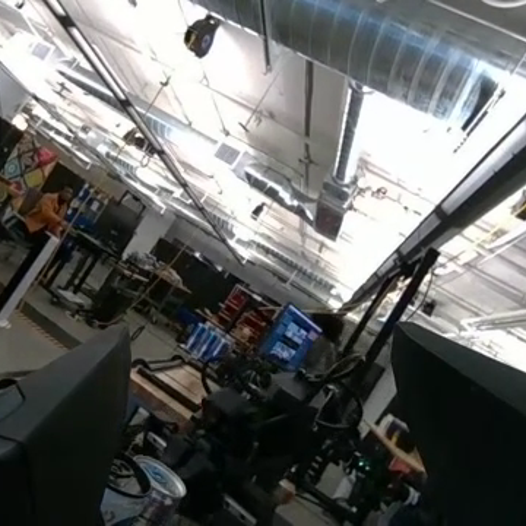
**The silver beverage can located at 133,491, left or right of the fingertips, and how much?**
Left 6.8 cm

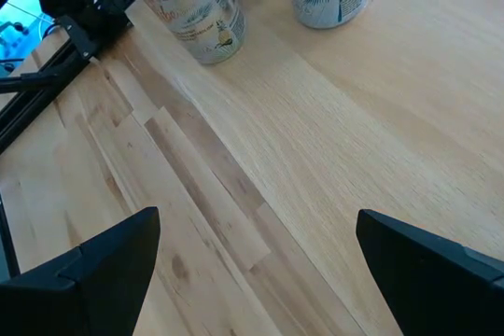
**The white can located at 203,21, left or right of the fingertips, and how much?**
Left 3.5 cm

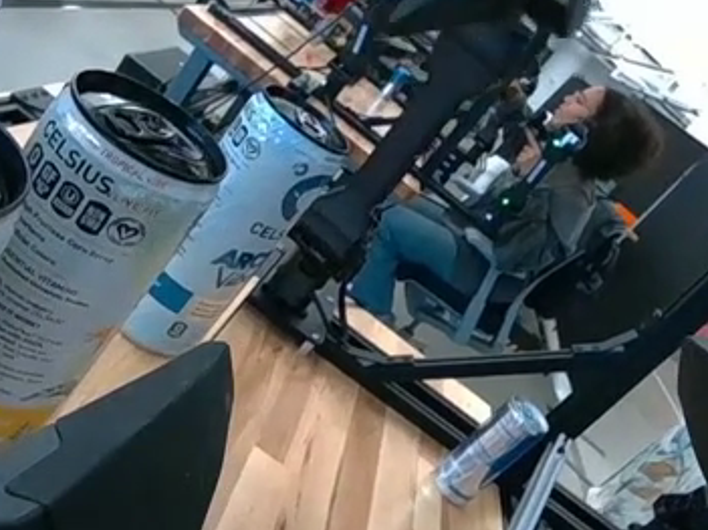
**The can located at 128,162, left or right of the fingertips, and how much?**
Left 8.6 cm

